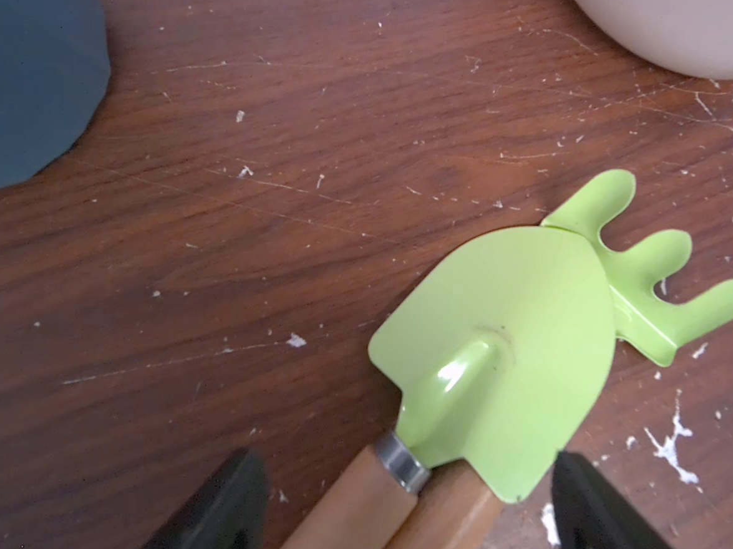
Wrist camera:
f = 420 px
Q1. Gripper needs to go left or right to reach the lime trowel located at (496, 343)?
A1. Right

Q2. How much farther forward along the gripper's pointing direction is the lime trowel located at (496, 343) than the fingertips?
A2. About 5.1 centimeters

